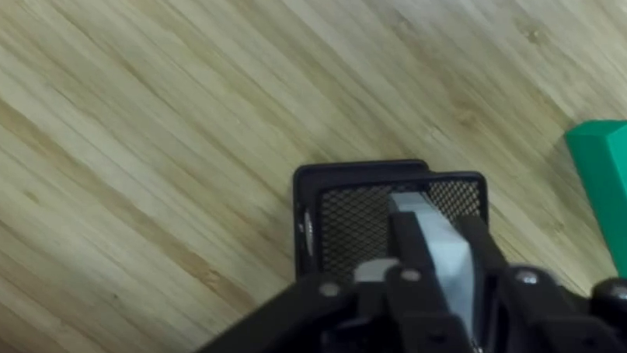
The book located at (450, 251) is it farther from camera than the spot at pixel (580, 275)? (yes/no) no
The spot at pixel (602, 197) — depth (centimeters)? 24.9 centimeters
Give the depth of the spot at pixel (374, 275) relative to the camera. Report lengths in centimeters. 14.1 centimeters
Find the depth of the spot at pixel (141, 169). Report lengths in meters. 0.225 meters
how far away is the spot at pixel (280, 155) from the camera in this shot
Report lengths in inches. 9.2 inches
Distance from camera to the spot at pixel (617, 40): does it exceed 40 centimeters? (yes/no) no
